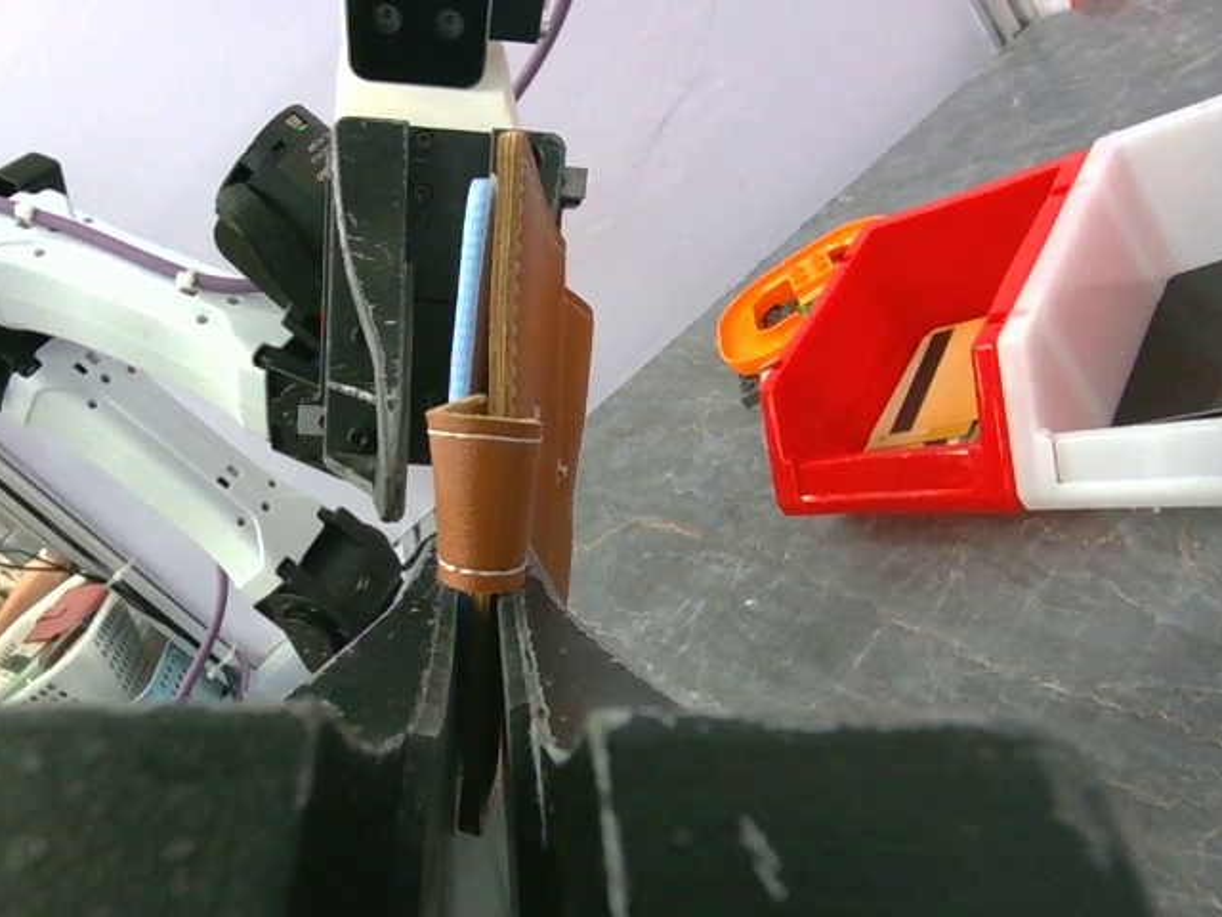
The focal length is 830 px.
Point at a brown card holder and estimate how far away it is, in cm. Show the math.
Pixel: (503, 434)
Edges: (488, 593), (532, 148)
Apparent size = √((532 - 488)² + (593 - 148)²) = 447 px
True size ≈ 6.7 cm
Distance from the camera = focal length · true size / apparent size = 830 · 6.7 / 447 = 12.4 cm
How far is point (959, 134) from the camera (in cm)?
66.9
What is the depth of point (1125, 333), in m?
0.36
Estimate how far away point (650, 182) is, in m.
0.80
